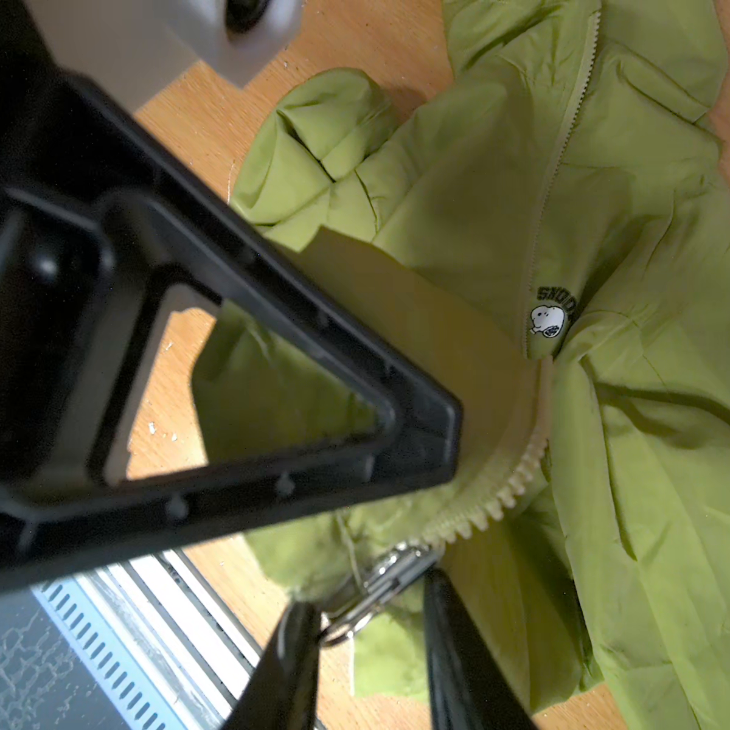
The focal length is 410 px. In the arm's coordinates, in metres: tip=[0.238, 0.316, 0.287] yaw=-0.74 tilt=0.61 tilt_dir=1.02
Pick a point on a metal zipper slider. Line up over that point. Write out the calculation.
Metal zipper slider: at (353, 604)
Going straight down, the gripper lands at: (363, 593)
Error right in the image ≈ 0.000 m
Error up in the image ≈ 0.003 m
Image right, in the arm's axes = (cos(yaw), sin(yaw)) = (cos(-0.74), sin(-0.74)) = (0.738, -0.674)
Image up, in the arm's axes = (-sin(yaw), cos(yaw)) = (0.674, 0.738)
Move = error right · image right + error up · image up = 0.000 · (0.738, -0.674) + 0.003 · (0.674, 0.738) = (0.002, 0.002) m
Goal = tip + move = (0.238, 0.316) + (0.002, 0.002) = (0.240, 0.318) m
Distance to move = √(0.002² + 0.002²) = 0.003 m
Lined up before moving (within 0.02 m)? 0.003 < 0.02, so yes
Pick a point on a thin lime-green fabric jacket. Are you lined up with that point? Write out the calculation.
Thin lime-green fabric jacket: at (609, 371)
Going straight down, the gripper lands at: (363, 593)
Error right in the image ≈ 0.168 m
Error up in the image ≈ 0.072 m
Image right, in the arm's axes = (cos(yaw), sin(yaw)) = (cos(-0.74), sin(-0.74)) = (0.738, -0.674)
Image up, in the arm's axes = (-sin(yaw), cos(yaw)) = (0.674, 0.738)
Move = error right · image right + error up · image up = 0.168 · (0.738, -0.674) + 0.072 · (0.674, 0.738) = (0.173, -0.060) m
Goal = tip + move = (0.238, 0.316) + (0.173, -0.060) = (0.411, 0.256) m
Distance to move = √(0.173² + (-0.060)²) = 0.183 m
Lined up (within 0.02 m)? 0.183 ≥ 0.02, so no
